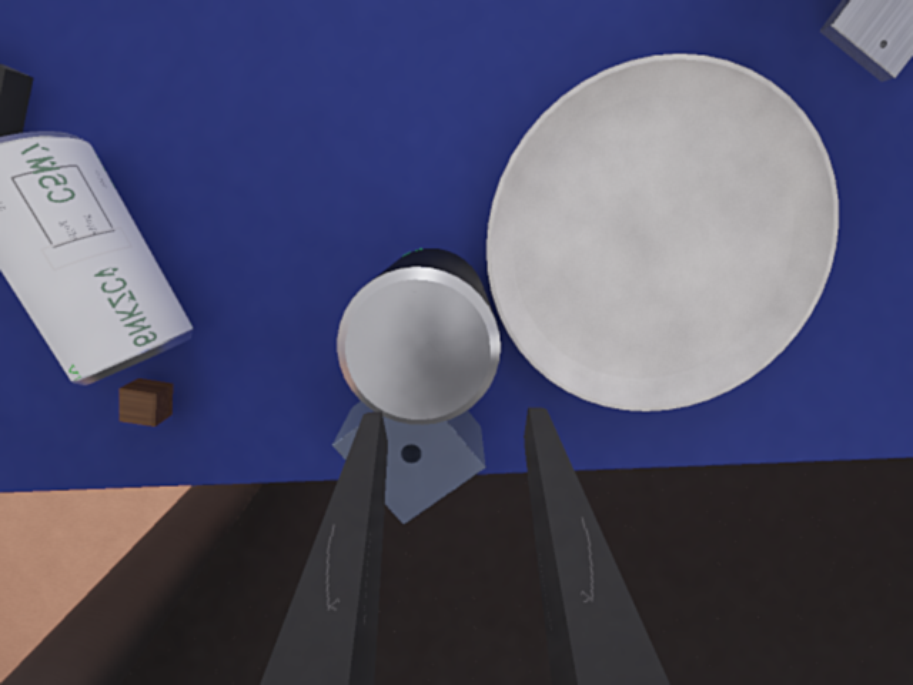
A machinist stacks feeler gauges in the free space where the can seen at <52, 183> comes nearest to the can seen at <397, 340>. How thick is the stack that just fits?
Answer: approx. 10.7 cm
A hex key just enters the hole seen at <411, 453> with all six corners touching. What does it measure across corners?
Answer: approx. 1.2 cm
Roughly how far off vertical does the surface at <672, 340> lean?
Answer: approx. 90°
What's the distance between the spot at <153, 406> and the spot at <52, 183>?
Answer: approx. 13.4 cm
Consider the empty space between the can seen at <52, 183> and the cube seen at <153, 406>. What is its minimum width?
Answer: approx. 1.1 cm
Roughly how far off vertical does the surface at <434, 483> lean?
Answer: approx. 90°
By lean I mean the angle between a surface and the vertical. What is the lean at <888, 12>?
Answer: approx. 90°
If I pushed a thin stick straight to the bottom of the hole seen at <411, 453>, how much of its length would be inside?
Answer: approx. 1.8 cm
